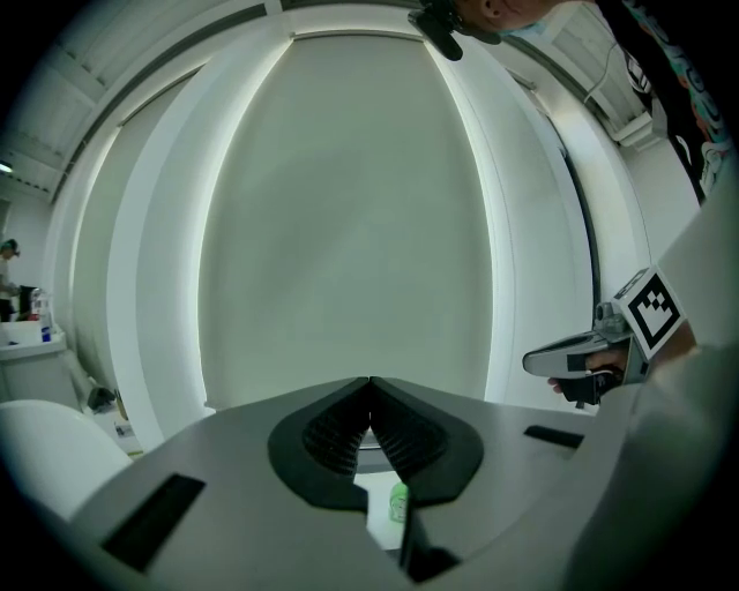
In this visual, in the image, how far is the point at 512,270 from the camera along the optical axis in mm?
359

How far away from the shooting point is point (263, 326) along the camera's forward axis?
1.200 feet

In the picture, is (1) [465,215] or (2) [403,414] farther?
(1) [465,215]

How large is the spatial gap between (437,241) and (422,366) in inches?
12.11

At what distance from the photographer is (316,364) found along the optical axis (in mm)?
377

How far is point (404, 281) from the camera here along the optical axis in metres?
0.394

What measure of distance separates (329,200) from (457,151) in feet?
1.387

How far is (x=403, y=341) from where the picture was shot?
39.4 cm

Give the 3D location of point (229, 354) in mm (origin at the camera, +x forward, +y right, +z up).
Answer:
(357, -355, -154)

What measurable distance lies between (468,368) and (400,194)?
485mm

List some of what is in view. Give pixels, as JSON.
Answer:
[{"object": "bottle", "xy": [397, 503]}]

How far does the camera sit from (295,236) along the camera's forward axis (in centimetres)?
37.2

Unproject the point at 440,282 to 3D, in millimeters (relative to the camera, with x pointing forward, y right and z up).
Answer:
(402, 170, 29)

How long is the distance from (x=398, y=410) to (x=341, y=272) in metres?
0.331

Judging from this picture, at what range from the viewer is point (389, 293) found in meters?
0.391

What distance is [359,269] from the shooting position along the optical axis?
0.385 metres

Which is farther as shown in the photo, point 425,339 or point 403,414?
point 425,339
